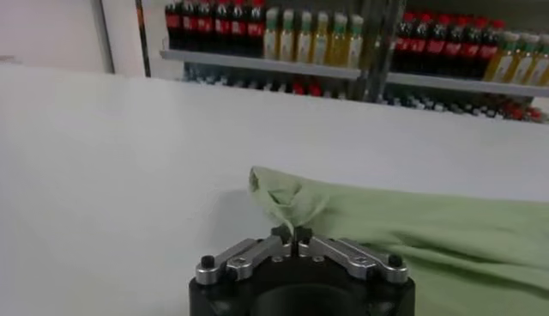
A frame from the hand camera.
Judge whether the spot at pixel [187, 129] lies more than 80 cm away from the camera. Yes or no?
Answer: no
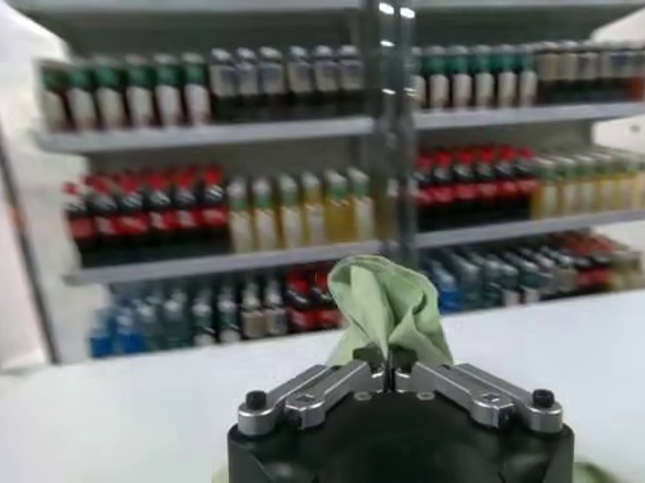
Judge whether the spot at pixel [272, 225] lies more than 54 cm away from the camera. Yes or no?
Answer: yes
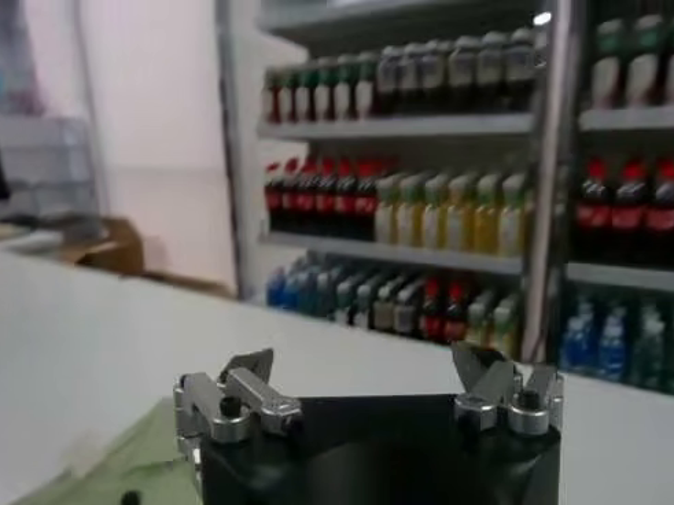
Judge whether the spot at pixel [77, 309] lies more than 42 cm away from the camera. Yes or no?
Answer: yes
